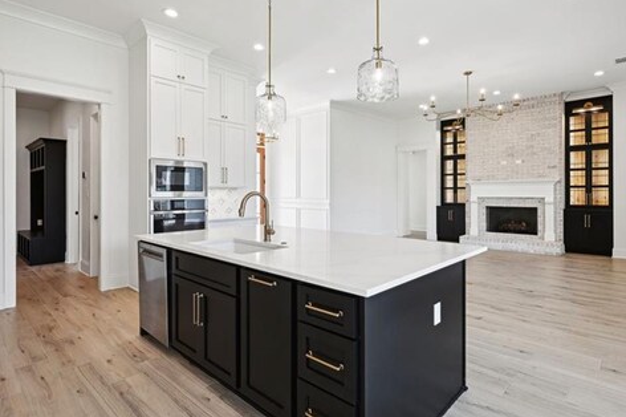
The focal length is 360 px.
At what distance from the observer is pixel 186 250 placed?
249cm

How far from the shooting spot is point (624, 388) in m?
2.22

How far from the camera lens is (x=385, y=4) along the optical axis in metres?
3.59

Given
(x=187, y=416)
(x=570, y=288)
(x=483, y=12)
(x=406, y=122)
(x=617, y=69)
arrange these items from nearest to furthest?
(x=187, y=416), (x=483, y=12), (x=570, y=288), (x=617, y=69), (x=406, y=122)

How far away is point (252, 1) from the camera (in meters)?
3.66

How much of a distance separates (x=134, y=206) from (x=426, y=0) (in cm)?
412

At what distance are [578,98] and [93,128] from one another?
8618 mm

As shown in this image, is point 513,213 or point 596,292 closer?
point 596,292

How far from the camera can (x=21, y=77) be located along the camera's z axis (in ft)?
13.0

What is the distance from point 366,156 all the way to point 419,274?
7.36 metres

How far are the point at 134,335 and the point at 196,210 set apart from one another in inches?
74.9

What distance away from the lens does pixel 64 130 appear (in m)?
6.50

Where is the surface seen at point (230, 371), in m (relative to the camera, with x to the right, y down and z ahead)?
(-0.48, 0.95, 2.18)

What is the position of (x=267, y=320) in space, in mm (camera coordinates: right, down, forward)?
(-228, 566, 1877)

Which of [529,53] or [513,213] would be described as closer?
[529,53]

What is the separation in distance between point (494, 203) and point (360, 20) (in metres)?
5.67

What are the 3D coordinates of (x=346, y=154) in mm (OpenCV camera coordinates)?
(793, -1248, 8173)

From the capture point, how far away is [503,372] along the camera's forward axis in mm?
2461

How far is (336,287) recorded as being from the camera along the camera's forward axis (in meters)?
1.46

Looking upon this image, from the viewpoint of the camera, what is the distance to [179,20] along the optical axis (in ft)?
13.5

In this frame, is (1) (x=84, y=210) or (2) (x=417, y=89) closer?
(1) (x=84, y=210)

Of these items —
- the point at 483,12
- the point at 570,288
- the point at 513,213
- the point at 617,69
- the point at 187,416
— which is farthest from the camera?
the point at 513,213

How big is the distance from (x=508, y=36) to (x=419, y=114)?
189 inches
